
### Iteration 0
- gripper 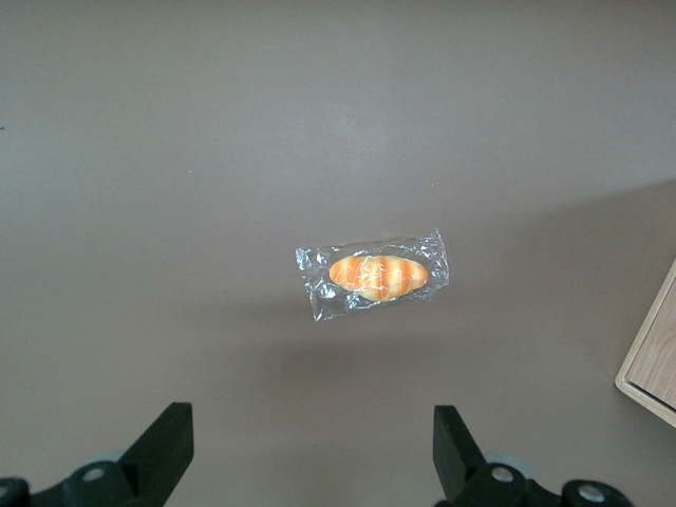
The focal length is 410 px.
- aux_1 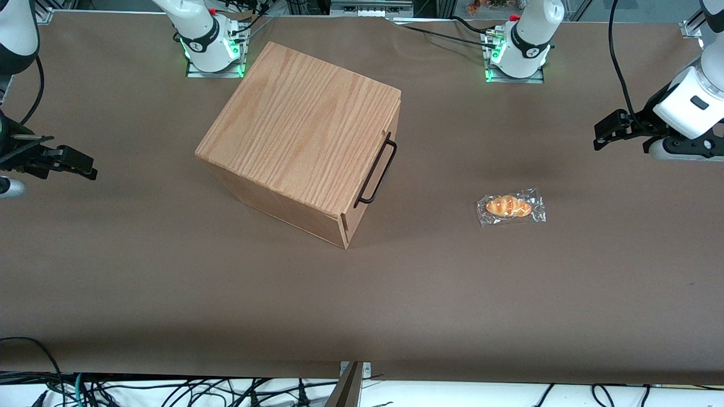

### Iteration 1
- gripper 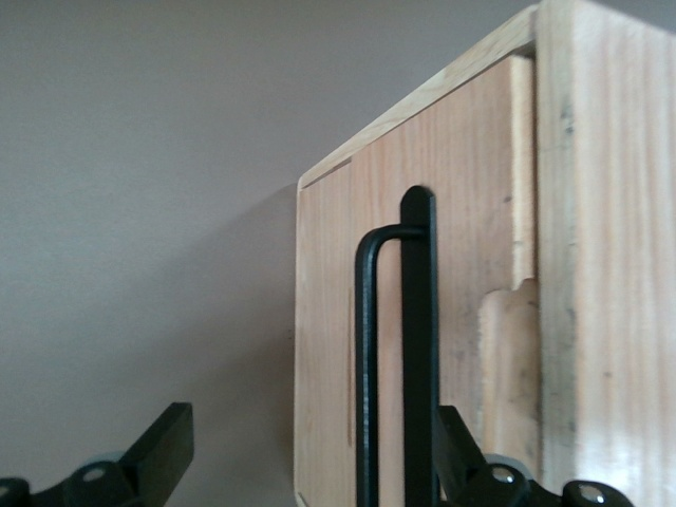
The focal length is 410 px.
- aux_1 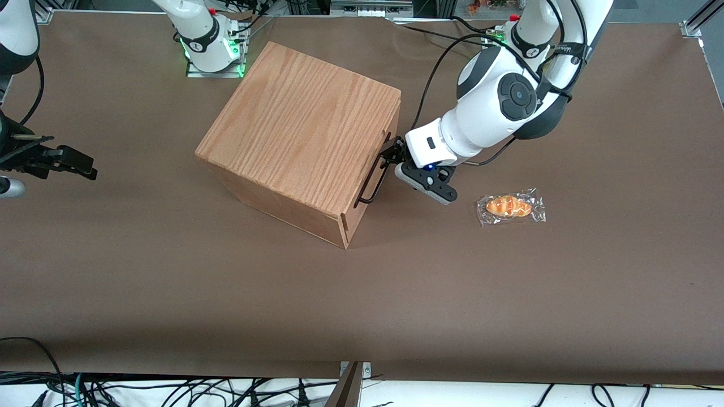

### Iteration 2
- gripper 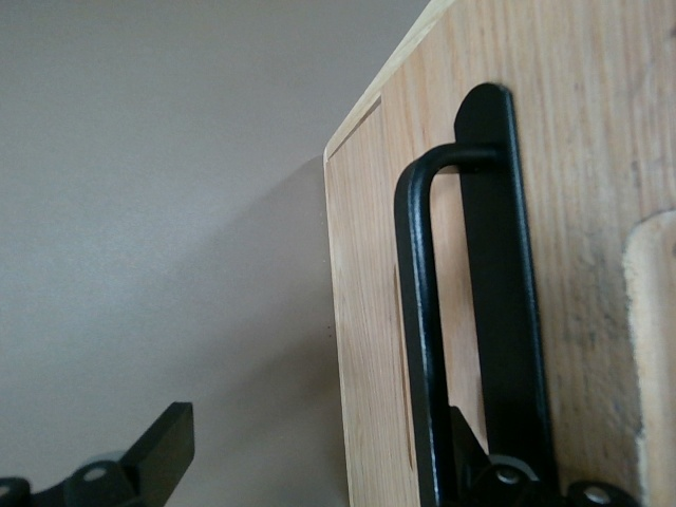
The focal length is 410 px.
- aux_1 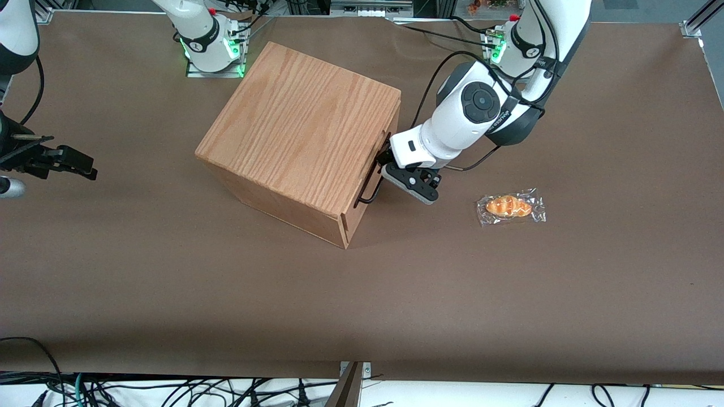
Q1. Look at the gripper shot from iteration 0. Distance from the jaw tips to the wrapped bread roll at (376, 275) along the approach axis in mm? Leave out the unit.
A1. 392

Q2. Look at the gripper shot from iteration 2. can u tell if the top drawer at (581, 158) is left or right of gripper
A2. right

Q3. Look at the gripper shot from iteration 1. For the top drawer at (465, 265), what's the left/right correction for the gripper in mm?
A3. right 61

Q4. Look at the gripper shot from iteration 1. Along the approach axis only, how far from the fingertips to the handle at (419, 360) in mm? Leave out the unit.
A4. 21

